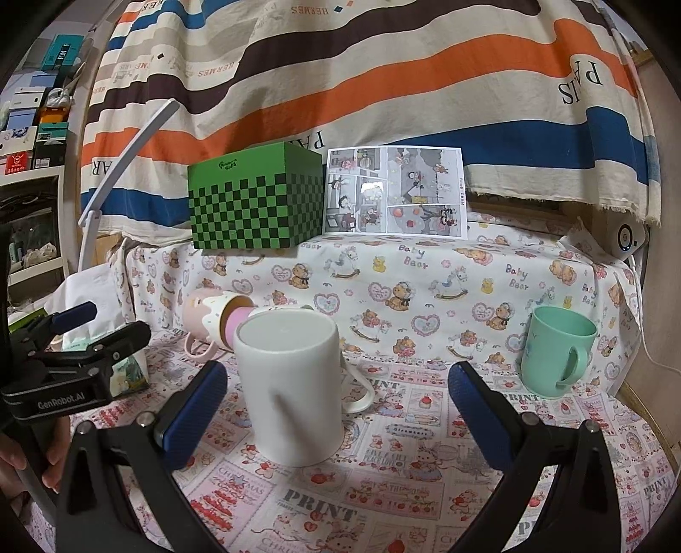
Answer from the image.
- Is pixel (323, 120) less than 28 cm out from the lens?
(A) No
(B) Yes
- A
- Am I right that pixel (236, 199) is closer to the camera than pixel (398, 440), or not?
(A) Yes
(B) No
- B
- Of pixel (309, 212) and pixel (213, 446), is the latter farther from the camera?
(A) Yes
(B) No
- B
- Can you tell how much farther the camera is from pixel (441, 397) than from pixel (457, 480)?
(A) 10.3 cm
(B) 18.6 cm
- A
